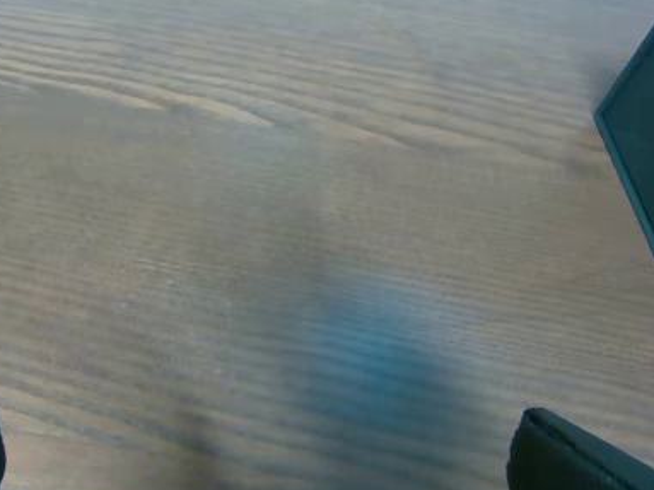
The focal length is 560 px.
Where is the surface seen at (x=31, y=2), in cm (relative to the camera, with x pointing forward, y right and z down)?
(34.4, -19.7, -16.2)

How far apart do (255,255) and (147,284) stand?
5.0 centimetres

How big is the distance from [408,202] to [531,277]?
66 millimetres

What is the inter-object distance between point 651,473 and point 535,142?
0.904ft

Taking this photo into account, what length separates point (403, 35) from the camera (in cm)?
37.6

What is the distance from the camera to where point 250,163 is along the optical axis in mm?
285

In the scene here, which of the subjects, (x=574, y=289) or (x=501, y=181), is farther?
(x=501, y=181)

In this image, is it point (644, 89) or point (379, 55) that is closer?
point (644, 89)

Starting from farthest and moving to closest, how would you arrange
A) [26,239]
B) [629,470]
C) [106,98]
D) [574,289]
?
[106,98] > [574,289] > [26,239] > [629,470]

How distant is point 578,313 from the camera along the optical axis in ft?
0.855

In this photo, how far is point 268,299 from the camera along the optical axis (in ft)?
0.783

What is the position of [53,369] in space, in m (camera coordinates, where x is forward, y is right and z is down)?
(0.204, -0.107, 0.049)

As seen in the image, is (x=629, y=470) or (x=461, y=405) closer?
(x=629, y=470)

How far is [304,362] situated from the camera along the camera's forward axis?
0.735ft

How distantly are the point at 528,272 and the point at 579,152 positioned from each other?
98mm

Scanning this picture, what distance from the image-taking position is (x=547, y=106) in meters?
0.349

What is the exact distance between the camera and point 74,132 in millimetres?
280

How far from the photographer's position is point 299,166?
0.289 m

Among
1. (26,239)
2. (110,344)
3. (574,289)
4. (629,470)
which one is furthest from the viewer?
(574,289)

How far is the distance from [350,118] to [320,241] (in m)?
0.091

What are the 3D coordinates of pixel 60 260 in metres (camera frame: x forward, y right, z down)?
(0.233, -0.118, 0.007)

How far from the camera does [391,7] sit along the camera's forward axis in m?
0.395

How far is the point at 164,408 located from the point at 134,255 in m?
0.073
